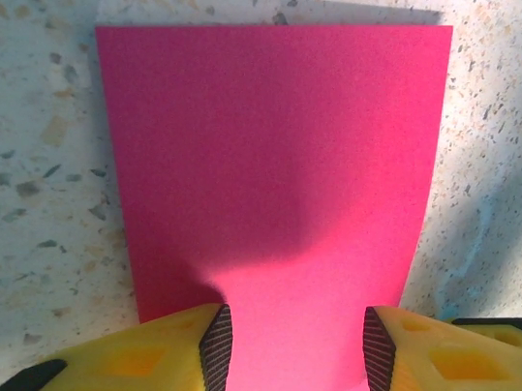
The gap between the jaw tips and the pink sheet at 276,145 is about 4cm.
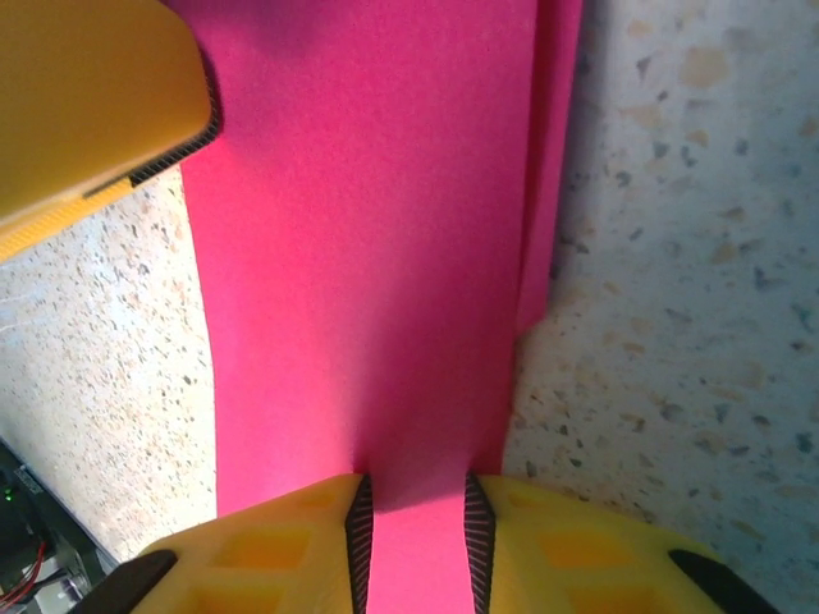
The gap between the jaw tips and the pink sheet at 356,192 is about 6cm.
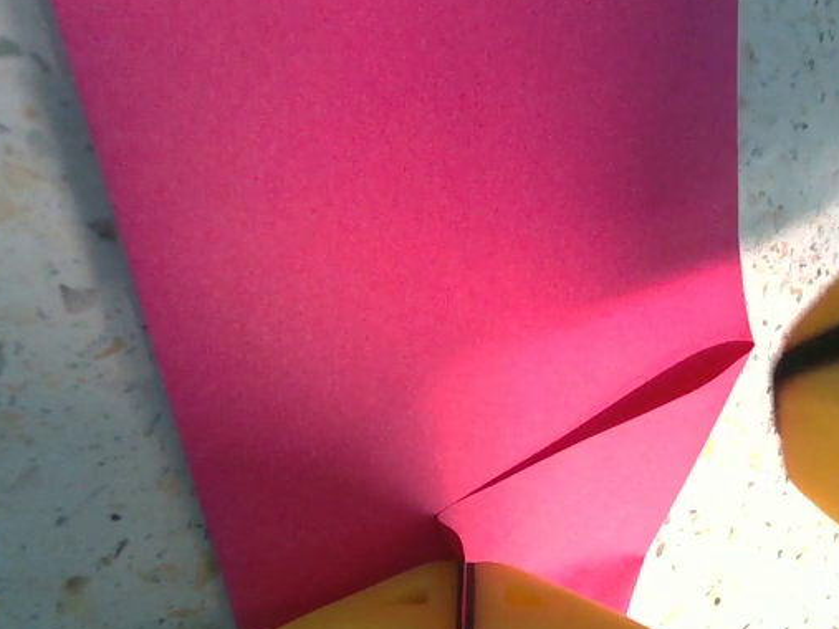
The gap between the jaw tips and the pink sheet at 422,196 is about 6cm.
